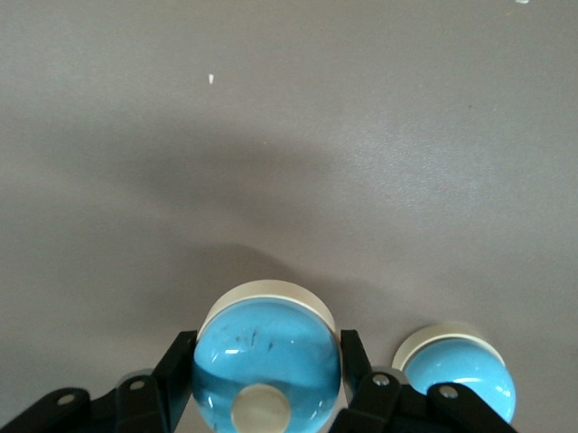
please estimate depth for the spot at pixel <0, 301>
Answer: It's about 216 mm away.
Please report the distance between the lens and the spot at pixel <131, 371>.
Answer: Looks like 219 mm.
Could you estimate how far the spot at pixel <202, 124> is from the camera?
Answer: Roughly 195 mm from the viewpoint.
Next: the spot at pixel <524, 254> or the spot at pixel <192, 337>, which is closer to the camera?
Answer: Going with the spot at pixel <192, 337>.
